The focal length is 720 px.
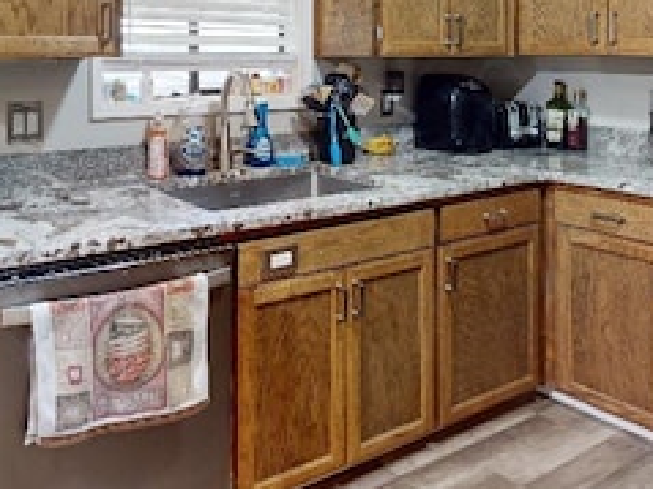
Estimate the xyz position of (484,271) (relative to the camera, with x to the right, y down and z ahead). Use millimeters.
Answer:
(511, 77, 2703)

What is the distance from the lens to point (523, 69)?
12.0ft

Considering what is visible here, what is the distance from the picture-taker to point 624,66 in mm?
3290

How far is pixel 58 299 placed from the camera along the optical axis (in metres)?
1.56

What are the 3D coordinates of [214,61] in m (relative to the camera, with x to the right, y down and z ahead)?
(-0.43, -0.70, 2.68)

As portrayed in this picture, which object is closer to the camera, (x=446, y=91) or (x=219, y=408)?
(x=219, y=408)

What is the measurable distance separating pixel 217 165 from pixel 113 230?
0.99m

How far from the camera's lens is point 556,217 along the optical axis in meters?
2.89

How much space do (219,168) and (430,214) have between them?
2.47ft

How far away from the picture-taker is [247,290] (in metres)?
1.97

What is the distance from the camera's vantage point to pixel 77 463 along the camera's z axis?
1.69m

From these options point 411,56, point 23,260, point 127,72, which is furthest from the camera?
point 411,56

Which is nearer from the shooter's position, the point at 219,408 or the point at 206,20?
the point at 219,408

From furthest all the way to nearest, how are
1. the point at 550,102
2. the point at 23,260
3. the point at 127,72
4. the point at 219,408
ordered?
1. the point at 550,102
2. the point at 127,72
3. the point at 219,408
4. the point at 23,260

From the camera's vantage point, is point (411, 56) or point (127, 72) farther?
point (411, 56)

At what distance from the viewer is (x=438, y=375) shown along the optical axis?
8.52 ft

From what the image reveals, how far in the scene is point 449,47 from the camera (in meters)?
3.00

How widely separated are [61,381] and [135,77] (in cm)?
126

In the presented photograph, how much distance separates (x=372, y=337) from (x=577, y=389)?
1.00 m

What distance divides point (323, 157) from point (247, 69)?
467mm

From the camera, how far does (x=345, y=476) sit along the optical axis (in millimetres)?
2445

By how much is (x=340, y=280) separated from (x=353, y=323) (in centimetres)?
15

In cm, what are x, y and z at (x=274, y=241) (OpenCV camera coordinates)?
(-16, -1, 200)
